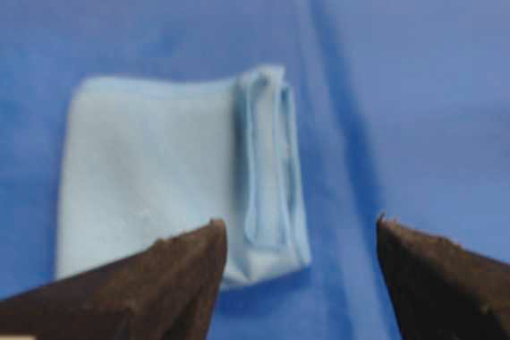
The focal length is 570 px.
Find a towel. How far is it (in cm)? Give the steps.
Position in the image: (164, 157)
Edges: (60, 190), (299, 173)
Apparent size = √((299 − 60)² + (190 − 173)²) = 240 px
Physical size ≈ 14.4 cm
Distance from the camera = focal length × physical size ÷ apparent size = 570 × 14.4 ÷ 240 = 34.2 cm
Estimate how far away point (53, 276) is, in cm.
33.7
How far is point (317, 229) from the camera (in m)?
0.341
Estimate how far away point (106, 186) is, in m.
0.335
